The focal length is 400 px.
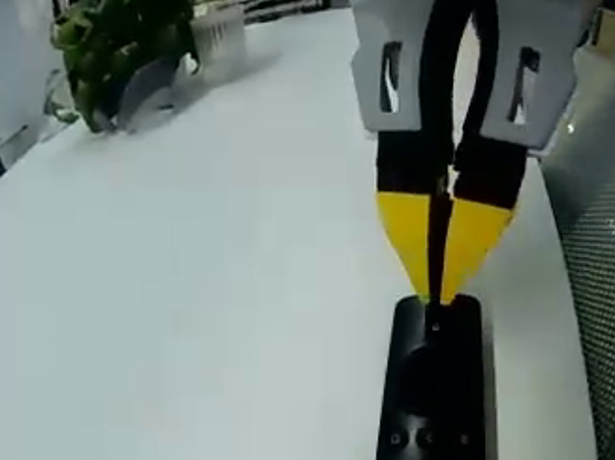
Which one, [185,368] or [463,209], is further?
[185,368]

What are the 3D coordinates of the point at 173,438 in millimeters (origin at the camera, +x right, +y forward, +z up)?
(-67, 156, -87)

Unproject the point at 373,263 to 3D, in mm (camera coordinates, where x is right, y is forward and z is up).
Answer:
(35, 208, -18)

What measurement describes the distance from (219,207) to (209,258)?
0.056 metres

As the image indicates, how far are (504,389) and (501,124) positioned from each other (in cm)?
10.3

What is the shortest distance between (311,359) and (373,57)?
128 millimetres

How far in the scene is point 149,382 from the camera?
18.5cm

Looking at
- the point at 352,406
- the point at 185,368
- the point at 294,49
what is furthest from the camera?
the point at 294,49

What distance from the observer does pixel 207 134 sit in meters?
0.431

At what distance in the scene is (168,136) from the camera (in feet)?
1.536

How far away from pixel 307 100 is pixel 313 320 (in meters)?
0.320

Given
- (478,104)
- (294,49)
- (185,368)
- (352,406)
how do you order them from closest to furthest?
(478,104), (352,406), (185,368), (294,49)

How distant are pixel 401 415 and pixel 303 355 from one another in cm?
6.3

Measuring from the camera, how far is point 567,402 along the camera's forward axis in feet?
0.394

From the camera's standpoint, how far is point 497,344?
151 mm

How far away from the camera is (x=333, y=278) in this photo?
0.678 ft

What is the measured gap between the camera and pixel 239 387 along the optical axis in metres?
0.168

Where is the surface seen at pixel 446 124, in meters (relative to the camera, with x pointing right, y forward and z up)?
(0.050, 0.143, 0.042)

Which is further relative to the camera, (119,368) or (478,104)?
(119,368)

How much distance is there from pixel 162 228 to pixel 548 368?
10.71 inches

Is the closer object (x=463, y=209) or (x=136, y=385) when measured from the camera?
(x=463, y=209)

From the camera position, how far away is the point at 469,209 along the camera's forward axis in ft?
0.433

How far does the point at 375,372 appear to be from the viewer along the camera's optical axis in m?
0.157
